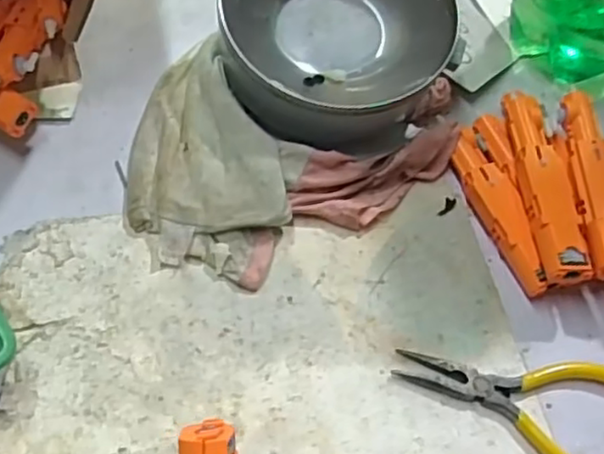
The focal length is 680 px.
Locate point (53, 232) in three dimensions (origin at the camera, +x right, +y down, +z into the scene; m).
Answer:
(-0.141, 0.003, 0.379)

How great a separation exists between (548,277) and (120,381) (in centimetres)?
23.0

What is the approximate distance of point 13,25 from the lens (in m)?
0.387

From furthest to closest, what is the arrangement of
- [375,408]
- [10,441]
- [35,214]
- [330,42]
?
[330,42], [35,214], [375,408], [10,441]

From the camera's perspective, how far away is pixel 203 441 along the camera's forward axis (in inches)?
9.52

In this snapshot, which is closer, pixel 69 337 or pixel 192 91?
pixel 69 337

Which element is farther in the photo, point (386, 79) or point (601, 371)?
point (386, 79)

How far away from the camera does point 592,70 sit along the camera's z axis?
465 mm

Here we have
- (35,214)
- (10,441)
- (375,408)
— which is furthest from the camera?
(35,214)

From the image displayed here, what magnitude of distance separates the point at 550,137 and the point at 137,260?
10.33 inches

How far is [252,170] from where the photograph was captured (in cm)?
38.9

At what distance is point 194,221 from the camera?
0.379m

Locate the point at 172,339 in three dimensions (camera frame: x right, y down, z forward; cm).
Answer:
(-6.8, 5.9, 35.4)

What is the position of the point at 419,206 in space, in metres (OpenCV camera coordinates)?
(0.071, -0.013, 0.417)

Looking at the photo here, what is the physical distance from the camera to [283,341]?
0.362 meters

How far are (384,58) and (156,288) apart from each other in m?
0.197

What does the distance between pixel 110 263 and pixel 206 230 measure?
0.184 feet

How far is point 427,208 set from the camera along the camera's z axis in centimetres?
41.8

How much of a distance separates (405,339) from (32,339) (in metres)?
0.195

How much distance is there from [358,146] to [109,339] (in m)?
0.196

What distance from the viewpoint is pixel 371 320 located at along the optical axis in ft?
1.227

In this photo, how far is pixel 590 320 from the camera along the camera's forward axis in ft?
1.277
